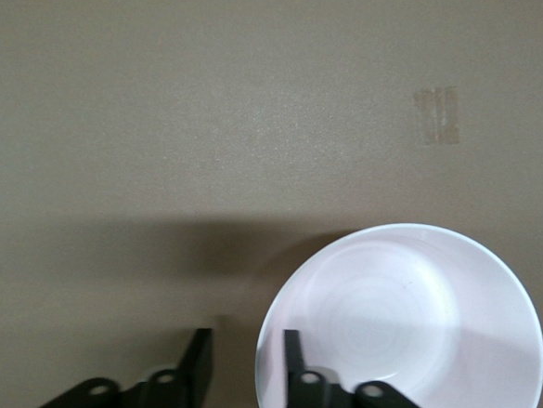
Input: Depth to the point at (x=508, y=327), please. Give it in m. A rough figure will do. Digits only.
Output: 0.15
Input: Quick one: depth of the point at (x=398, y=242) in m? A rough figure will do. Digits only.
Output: 0.16
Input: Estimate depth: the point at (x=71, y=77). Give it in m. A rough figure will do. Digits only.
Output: 0.18
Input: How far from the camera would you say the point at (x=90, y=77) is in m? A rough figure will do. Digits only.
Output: 0.18
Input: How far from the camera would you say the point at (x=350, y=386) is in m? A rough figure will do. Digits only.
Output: 0.17
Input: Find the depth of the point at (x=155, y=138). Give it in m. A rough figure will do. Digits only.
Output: 0.18
